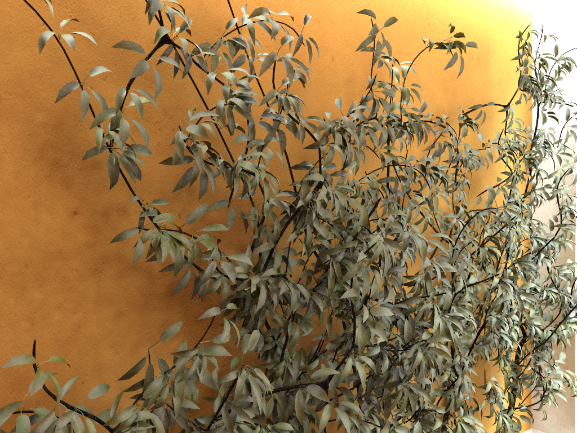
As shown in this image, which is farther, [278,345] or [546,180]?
[546,180]

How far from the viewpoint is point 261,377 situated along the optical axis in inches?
46.9

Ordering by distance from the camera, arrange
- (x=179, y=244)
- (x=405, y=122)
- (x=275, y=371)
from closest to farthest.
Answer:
(x=179, y=244), (x=275, y=371), (x=405, y=122)

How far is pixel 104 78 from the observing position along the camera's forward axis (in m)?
1.44

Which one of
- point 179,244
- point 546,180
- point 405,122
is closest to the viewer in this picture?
point 179,244

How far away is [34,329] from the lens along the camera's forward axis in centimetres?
133

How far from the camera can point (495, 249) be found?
2030mm

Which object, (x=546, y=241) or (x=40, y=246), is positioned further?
(x=546, y=241)

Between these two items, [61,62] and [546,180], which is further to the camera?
[546,180]

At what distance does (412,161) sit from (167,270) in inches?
53.7

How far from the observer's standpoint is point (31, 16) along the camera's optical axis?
1.32 m

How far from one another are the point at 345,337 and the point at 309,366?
0.55 ft

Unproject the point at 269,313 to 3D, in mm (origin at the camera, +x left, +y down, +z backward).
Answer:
(58, 296, -1530)

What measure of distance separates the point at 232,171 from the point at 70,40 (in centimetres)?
49

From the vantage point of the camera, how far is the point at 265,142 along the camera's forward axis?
151cm

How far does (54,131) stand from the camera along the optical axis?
136cm

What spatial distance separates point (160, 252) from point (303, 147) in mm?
861

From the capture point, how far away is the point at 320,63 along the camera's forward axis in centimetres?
196

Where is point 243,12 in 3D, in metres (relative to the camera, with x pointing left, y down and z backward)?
(0.14, -0.64, -1.57)

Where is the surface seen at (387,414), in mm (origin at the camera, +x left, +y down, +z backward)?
(-305, 607, -1531)

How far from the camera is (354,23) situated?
207cm

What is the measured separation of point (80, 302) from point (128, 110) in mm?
571

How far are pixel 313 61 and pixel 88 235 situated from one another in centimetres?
106
